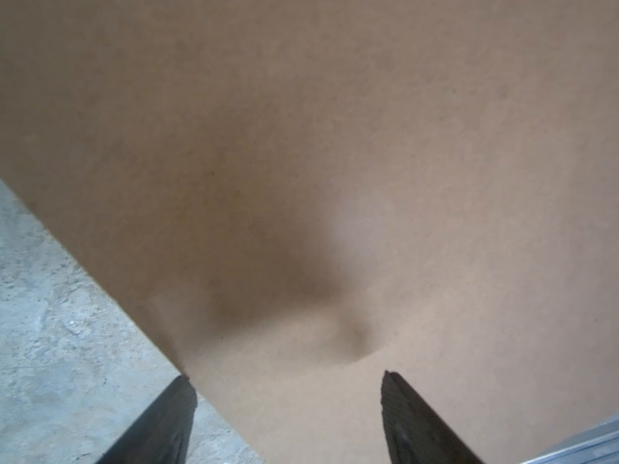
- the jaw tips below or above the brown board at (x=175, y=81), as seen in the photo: below
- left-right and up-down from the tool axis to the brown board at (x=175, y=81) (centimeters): 3.2 to the left / 8.4 up
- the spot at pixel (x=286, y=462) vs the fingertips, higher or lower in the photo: lower
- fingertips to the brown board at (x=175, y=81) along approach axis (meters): 0.030
